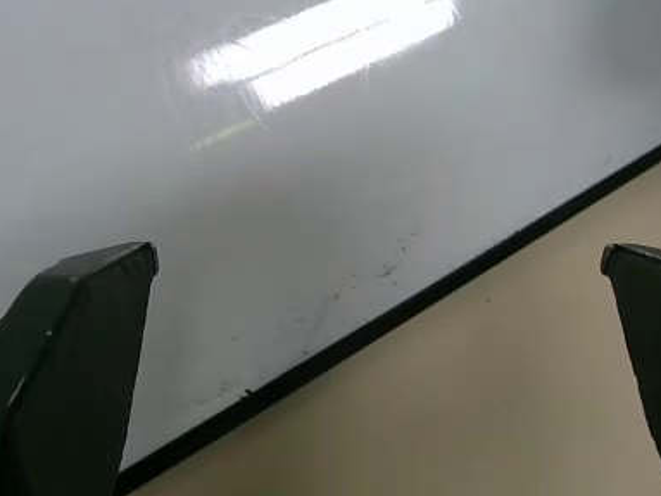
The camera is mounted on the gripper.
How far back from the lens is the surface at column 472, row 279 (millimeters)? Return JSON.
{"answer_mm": 167}
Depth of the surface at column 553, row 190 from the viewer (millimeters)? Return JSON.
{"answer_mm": 176}
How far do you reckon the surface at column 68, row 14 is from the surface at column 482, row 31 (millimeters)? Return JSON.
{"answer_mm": 100}
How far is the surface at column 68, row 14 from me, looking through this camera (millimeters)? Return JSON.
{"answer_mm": 132}
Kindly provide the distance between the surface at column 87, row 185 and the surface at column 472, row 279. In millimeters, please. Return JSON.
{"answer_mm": 91}
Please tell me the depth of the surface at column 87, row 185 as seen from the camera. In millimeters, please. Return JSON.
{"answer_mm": 133}
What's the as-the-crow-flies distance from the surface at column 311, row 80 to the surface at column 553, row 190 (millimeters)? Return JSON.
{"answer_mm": 70}
